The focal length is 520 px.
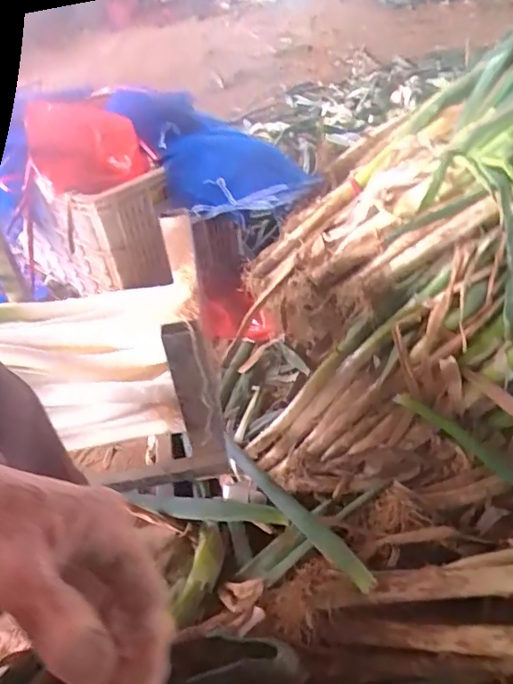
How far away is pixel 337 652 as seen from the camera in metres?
0.505

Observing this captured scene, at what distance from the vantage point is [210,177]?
0.994 metres

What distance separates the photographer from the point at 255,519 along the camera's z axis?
70.9 cm

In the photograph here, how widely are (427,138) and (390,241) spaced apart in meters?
0.207

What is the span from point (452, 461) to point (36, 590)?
622 mm

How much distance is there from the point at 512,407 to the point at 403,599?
302 millimetres

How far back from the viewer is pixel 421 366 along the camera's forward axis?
717 millimetres

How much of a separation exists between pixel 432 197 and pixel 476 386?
0.292 m

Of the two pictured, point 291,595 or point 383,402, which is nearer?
point 291,595

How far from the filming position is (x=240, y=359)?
3.404ft

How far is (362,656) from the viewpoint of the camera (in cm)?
50.1

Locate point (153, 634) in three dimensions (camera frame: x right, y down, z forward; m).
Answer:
(-0.040, 0.115, 0.204)

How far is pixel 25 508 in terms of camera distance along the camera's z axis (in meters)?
0.211

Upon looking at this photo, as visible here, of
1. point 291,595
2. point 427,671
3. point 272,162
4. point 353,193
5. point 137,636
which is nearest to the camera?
point 137,636

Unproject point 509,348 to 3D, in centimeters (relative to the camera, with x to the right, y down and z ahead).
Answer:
(33.5, 0.9, 68.8)

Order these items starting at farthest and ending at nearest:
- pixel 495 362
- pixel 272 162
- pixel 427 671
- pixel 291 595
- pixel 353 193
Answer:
1. pixel 272 162
2. pixel 353 193
3. pixel 495 362
4. pixel 291 595
5. pixel 427 671

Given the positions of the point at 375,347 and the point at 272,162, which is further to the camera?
the point at 272,162

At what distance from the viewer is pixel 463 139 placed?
0.770 meters

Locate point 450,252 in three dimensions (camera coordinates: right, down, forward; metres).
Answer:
(0.274, -0.126, 0.736)

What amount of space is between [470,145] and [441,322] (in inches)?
10.71

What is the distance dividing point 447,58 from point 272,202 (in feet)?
5.334

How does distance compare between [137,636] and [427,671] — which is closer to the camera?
[137,636]

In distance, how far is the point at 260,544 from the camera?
0.709 meters
